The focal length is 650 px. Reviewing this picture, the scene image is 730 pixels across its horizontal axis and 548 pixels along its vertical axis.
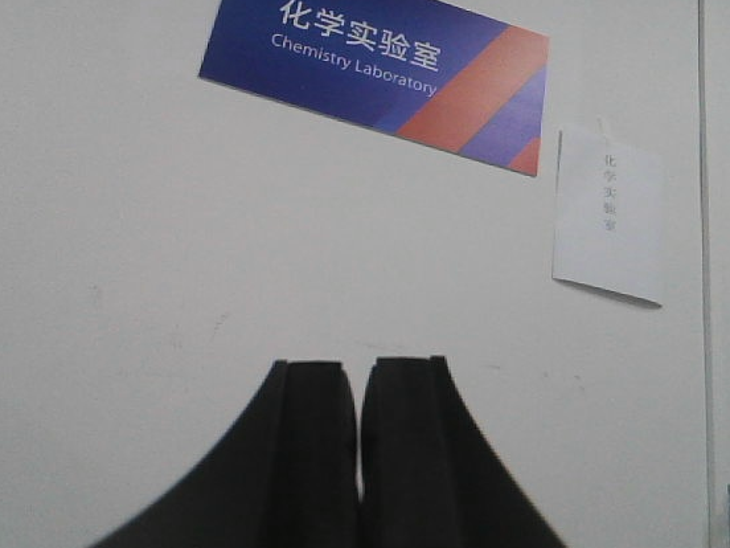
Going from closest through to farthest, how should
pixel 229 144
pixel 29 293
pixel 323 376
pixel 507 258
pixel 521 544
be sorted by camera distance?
pixel 521 544, pixel 323 376, pixel 29 293, pixel 229 144, pixel 507 258

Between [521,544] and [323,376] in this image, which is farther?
[323,376]

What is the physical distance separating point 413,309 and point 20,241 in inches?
23.05

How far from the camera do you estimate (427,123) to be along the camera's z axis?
45.41 inches

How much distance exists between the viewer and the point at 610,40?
52.44 inches

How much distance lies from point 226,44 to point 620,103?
2.519 ft

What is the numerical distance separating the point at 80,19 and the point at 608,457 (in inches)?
43.27

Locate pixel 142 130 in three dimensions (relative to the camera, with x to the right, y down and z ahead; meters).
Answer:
(-0.346, -0.224, 1.012)

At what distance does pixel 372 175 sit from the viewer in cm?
110.0

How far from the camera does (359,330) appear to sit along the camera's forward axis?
1022mm

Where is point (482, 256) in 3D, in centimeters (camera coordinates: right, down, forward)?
(19.9, -3.1, 111.7)

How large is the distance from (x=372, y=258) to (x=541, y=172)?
37.5cm

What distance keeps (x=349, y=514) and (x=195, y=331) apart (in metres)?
0.908

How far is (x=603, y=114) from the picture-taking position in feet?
4.180

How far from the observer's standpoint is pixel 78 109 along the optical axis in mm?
992

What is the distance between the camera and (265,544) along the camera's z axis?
0.070 m

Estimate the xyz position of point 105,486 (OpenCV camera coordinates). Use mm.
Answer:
(-337, 275, 870)

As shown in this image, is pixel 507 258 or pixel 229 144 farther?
pixel 507 258

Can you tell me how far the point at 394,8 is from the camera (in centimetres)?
119.7

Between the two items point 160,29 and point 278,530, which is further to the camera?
point 160,29

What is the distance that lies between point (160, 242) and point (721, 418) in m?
0.975

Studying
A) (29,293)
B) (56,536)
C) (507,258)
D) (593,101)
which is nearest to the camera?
(56,536)

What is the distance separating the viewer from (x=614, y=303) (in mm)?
1165
